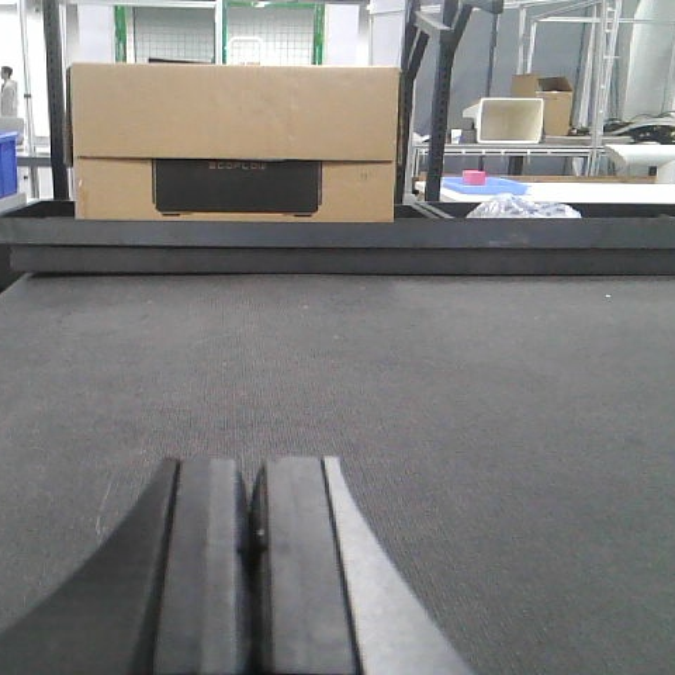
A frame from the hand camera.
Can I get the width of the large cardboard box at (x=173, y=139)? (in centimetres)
Looks like 20.1 centimetres.
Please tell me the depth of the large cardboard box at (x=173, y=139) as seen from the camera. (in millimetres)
Roughly 926 millimetres from the viewpoint.
